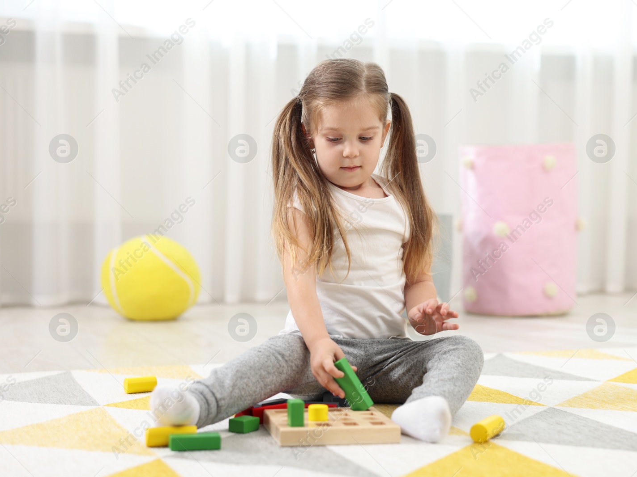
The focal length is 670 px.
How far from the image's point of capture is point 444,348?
831 mm

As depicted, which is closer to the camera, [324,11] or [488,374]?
[488,374]

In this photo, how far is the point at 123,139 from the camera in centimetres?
189

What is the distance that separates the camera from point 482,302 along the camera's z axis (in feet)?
5.81

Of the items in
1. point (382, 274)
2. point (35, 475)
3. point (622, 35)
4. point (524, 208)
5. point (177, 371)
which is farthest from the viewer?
point (622, 35)

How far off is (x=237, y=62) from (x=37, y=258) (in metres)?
0.76

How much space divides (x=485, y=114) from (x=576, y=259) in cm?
56

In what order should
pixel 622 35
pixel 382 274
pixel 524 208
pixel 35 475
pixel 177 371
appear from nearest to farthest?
1. pixel 35 475
2. pixel 382 274
3. pixel 177 371
4. pixel 524 208
5. pixel 622 35

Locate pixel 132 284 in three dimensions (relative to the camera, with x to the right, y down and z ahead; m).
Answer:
(-0.44, 0.11, 1.60)

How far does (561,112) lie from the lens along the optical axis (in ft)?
7.26

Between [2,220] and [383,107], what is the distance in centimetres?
130

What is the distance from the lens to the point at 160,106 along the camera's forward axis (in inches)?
74.9

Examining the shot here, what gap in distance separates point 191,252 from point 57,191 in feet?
1.29

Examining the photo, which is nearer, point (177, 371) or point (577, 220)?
point (177, 371)

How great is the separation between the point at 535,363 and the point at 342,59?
612 mm

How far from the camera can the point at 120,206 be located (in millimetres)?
1872

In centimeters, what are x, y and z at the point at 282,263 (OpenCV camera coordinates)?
(-5, 3, 87)

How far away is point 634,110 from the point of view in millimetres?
2276

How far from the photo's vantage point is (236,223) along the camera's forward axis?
1.92 meters

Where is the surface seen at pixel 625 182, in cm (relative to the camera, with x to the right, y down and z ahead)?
(103, -19, 224)

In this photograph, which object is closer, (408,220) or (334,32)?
(408,220)

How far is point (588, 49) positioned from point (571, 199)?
2.19 feet

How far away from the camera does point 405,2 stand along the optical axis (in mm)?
2013
